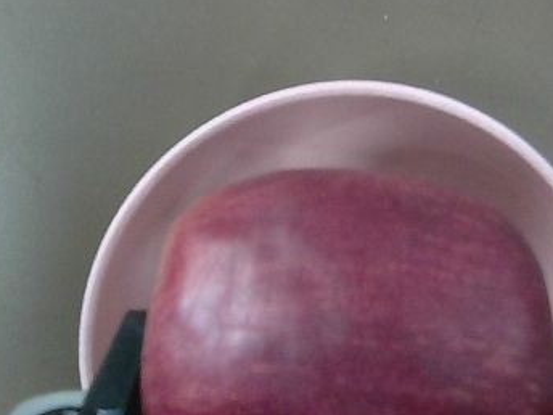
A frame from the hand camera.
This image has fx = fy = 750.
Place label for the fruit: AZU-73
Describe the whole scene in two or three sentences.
A large red apple sits in a pale pink bowl, seen from close above. The bowl rests on a plain greyish surface. Part of a black object, likely the gripper, shows at the lower left.

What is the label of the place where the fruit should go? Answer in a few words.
AZU-73

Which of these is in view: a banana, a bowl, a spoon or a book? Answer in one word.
Bowl

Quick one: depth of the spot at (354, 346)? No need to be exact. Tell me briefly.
I'd say 117mm.

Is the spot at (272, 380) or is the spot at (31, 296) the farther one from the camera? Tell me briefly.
the spot at (31, 296)

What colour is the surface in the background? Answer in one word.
Grey

